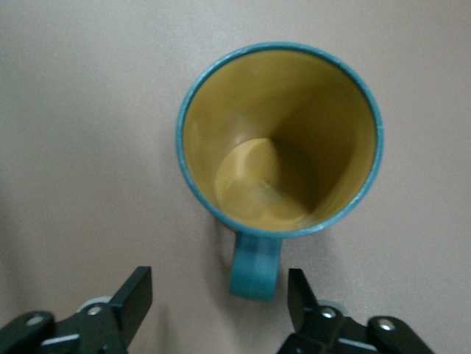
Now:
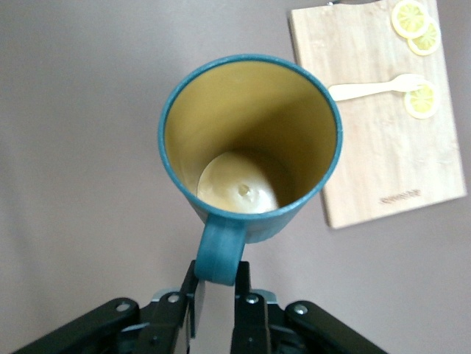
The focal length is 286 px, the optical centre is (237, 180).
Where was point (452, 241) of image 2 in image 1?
out of view
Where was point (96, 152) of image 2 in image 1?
[152, 171]
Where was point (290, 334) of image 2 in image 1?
on the gripper
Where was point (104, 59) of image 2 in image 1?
[149, 29]
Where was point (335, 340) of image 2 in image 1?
on the gripper
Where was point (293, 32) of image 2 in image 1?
out of view
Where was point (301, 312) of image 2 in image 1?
on the gripper
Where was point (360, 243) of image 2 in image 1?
out of view
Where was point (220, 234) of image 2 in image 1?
moved
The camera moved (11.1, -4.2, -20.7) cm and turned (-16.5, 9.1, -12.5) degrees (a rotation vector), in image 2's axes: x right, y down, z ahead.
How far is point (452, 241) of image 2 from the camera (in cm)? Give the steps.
In image 1: out of view, so can't triangulate
Estimated depth ≈ 47.8 cm
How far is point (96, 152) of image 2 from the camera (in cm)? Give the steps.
In image 1: (152, 171)
Lens distortion: small
With the camera's turn undone = (152, 171) rotated by (16.5, -9.1, 12.5) degrees = (107, 56)
Shift in y = 56 - 152 = -96 px
Pixels from centre = 56 - 180 = -124 px
Depth = (focal length * move down - pixels from centre * move ahead) / shift = (286 * (-4.2) - (-124) * (-20.7)) / (-96) = (-1201.2 - 2566.8) / (-96) = -3768 / (-96) = 39.2 cm
